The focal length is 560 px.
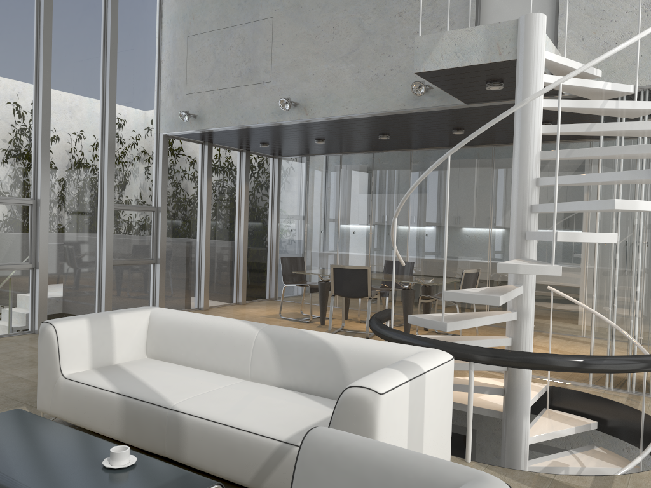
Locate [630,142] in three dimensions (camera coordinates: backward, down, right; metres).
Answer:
(-5.27, -0.95, 2.86)

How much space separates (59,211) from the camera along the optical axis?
23.2 feet

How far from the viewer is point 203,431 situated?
2935 millimetres

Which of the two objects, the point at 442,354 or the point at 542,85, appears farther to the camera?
the point at 542,85

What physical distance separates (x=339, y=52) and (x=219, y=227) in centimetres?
399

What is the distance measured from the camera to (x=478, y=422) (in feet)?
21.4

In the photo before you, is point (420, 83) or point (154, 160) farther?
point (154, 160)

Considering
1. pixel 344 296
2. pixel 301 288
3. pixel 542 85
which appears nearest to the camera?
pixel 542 85

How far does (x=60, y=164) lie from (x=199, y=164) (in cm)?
239

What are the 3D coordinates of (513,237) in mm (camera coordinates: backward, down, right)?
(-4232, -50, 1410)

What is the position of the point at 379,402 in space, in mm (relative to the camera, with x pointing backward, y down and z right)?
(-2396, 674, 231)

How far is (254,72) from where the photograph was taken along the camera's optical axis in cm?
729

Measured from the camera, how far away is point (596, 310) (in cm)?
519

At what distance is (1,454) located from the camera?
2356 millimetres

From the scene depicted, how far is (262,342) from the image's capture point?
3.65 m

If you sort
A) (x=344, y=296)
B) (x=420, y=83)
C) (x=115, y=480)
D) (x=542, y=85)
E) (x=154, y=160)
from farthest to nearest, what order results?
(x=154, y=160)
(x=344, y=296)
(x=420, y=83)
(x=542, y=85)
(x=115, y=480)

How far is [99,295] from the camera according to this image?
7.59 meters

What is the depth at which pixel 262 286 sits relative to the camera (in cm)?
1048

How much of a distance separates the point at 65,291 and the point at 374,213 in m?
4.83

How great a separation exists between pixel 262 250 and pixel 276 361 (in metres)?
6.98

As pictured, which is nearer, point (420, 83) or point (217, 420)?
point (217, 420)

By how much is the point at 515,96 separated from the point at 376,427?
2917 millimetres

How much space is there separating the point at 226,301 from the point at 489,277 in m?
4.37
